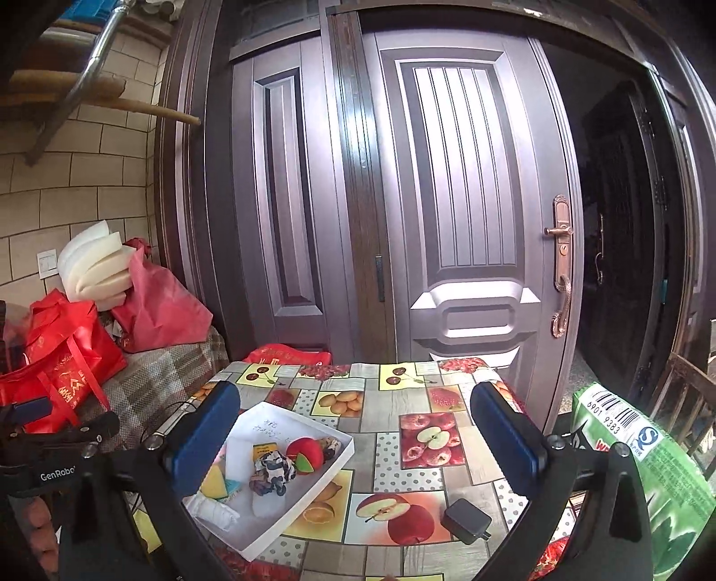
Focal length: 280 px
How far away does the spot at pixel (326, 332) sit from the point where this was shot?
about 43.0 inches
Of the spot at pixel (438, 116) and the spot at pixel (454, 395), is the latter farther from the camera? True or false?
false
Nearer to camera: the spot at pixel (297, 184), or the spot at pixel (229, 400)?
the spot at pixel (229, 400)
The spot at pixel (338, 141) or the spot at pixel (264, 301): which one is nearer the camera?
the spot at pixel (338, 141)
how far away is the spot at pixel (326, 332) from the spot at pixel (229, 400)
about 39.3 inches
